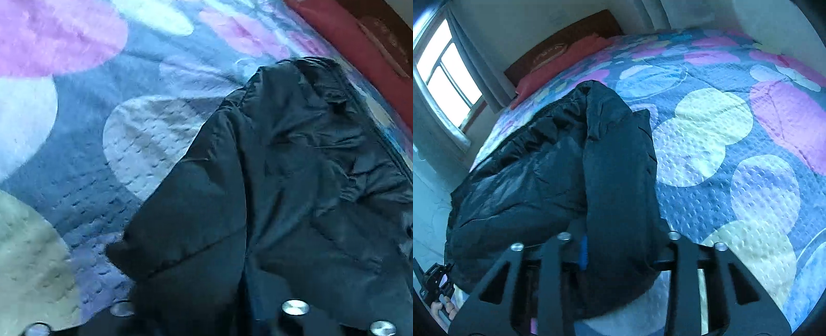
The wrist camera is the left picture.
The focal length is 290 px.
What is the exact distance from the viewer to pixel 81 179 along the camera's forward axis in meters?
0.131

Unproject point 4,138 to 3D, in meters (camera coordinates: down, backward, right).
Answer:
(-0.016, -0.117, -0.100)

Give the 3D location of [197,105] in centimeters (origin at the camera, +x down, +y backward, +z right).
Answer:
(-4.8, -21.9, -0.7)

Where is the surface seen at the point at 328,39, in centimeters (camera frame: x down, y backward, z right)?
(-53.4, -103.3, 50.0)

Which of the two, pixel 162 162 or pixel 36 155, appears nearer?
pixel 36 155

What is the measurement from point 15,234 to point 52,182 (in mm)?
31

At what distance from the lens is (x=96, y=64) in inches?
7.21

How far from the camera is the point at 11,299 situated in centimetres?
8.4

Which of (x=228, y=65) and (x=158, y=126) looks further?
(x=228, y=65)

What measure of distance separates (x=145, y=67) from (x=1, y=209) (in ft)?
0.499

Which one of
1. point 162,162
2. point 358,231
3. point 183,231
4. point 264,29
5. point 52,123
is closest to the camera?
point 183,231

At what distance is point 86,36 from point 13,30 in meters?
0.060

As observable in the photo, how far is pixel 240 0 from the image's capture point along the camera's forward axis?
58.7 centimetres

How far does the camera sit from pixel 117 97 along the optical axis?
0.580 ft

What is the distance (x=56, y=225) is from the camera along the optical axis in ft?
0.366

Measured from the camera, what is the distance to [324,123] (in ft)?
0.759

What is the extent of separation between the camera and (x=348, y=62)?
97.0 centimetres

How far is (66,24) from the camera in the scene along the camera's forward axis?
190 millimetres

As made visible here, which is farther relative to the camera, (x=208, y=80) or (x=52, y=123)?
(x=208, y=80)

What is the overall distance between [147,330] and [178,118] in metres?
0.148

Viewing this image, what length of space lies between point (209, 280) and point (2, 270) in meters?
0.083

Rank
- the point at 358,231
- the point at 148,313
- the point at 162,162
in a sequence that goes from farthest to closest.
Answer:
1. the point at 358,231
2. the point at 162,162
3. the point at 148,313

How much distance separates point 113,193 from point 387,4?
172.9 cm
